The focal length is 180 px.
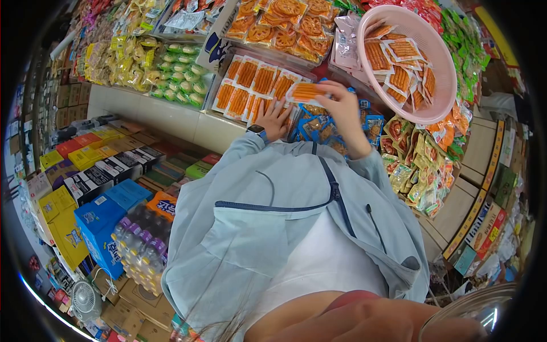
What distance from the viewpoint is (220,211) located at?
0.175 m

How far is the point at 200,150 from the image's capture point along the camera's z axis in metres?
1.454

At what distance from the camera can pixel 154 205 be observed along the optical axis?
69.6 cm

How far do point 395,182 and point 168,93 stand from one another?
935 millimetres

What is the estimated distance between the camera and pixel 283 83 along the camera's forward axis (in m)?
0.517

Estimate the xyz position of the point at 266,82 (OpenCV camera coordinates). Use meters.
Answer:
(-0.019, -0.307, 0.525)

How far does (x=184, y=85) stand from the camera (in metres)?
0.531

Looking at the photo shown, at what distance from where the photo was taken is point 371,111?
48.9 cm

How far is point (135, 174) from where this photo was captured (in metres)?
0.844

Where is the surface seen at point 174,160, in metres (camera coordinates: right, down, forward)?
(-0.741, -0.115, 1.198)

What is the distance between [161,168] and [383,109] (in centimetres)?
130.9

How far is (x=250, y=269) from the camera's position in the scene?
0.147 metres

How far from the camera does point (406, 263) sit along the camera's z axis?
0.386ft

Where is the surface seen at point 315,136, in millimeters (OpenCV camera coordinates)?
(131, -117, 511)

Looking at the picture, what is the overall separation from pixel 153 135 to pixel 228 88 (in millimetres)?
1306

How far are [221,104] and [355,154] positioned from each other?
1.471ft

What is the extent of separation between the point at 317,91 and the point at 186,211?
349mm
